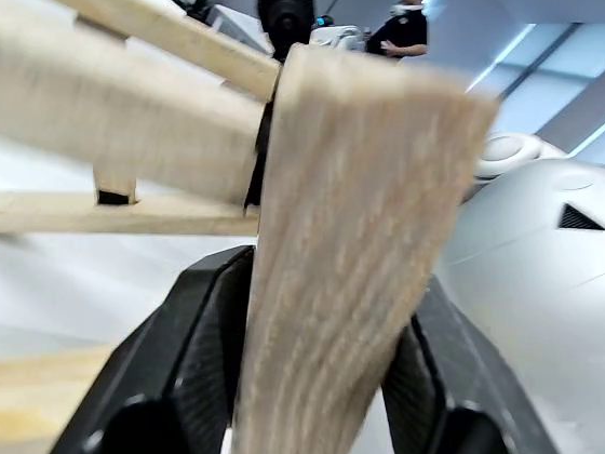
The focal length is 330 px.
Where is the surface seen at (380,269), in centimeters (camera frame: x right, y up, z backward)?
(1.4, -0.8, -5.7)

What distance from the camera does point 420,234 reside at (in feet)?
0.183

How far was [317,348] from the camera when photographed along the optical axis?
0.061 m

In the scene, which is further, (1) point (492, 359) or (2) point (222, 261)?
(2) point (222, 261)

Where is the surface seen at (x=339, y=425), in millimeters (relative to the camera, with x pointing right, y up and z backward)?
(8, -43, -69)

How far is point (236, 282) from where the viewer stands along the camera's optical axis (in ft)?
0.246

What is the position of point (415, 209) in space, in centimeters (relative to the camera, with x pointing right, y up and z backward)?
(1.9, 0.3, -5.5)

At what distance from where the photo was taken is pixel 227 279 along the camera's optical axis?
7.1 cm

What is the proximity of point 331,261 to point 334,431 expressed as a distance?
4.1 cm

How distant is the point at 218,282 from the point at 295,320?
1.9 centimetres

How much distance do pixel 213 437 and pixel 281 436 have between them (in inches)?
0.58

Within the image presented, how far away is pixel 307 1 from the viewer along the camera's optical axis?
9.30 inches

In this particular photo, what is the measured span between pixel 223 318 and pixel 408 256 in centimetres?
3.9

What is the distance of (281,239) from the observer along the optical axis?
57 mm

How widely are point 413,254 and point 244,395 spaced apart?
0.147 ft

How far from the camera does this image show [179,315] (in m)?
0.062

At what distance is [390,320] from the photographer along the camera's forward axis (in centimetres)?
5.9

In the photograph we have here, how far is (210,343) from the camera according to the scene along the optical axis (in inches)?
2.40

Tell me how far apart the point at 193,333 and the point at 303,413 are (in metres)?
0.029
